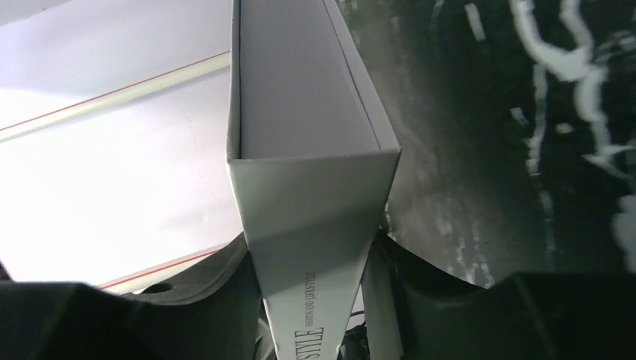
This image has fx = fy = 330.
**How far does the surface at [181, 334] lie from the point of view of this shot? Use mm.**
55 mm

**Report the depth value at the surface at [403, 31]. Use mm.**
138 mm

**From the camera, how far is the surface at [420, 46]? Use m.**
0.125 m

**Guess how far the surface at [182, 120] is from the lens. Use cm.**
74.0 cm

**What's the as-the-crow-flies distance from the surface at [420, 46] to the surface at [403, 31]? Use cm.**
1.7 cm

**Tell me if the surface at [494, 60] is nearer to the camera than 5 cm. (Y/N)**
N

